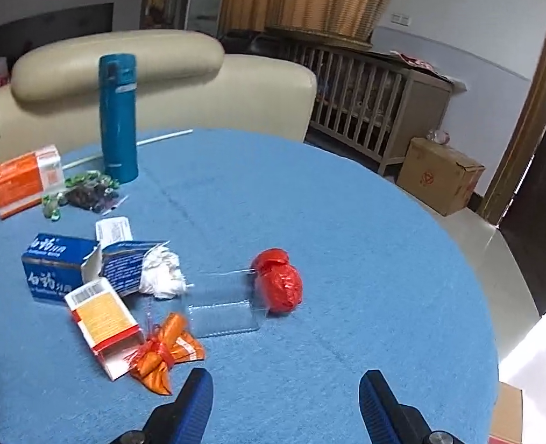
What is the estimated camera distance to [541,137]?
1.682 meters

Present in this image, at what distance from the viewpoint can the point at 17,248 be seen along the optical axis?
14.44 inches

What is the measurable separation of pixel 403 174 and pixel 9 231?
225.5 centimetres

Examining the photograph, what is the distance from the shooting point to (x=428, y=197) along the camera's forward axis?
2.085 meters

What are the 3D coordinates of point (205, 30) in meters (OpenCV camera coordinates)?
(-0.936, -2.723, 4.019)

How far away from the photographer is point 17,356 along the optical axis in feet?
0.781

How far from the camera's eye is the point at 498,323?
49.29 inches

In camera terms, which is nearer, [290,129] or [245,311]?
[245,311]

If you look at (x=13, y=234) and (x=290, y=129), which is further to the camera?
(x=290, y=129)

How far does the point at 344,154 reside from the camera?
2.350m

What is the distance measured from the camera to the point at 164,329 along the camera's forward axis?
26.6cm

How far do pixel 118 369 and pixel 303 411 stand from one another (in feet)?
0.544

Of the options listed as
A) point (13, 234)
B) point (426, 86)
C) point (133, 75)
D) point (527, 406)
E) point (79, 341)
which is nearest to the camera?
point (79, 341)

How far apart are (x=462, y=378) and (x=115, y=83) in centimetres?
61.3

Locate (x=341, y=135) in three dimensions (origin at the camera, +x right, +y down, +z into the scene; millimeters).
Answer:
(483, -635, 2295)

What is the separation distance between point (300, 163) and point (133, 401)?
56.5 centimetres

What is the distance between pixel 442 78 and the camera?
1947 millimetres

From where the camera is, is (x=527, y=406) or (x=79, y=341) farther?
(x=527, y=406)

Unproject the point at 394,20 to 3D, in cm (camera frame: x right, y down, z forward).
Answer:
(98.7, -178.1, 231.9)

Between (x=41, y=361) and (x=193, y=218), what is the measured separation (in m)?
0.284

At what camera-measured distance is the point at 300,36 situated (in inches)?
88.66

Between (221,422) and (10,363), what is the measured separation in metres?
0.225

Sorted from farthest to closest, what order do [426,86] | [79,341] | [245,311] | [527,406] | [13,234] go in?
[426,86] > [527,406] > [13,234] > [245,311] > [79,341]
